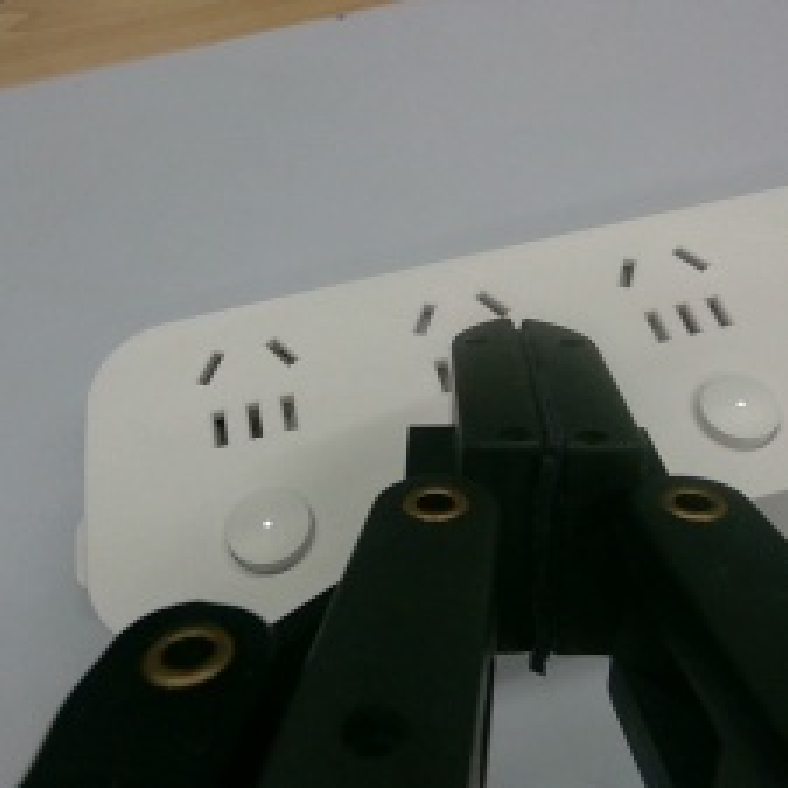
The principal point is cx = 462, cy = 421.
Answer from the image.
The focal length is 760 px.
The camera defines the axes x right, y down, z forward. What's the position of the button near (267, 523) relative to it in metres?
[-0.032, 0.017, 0.125]
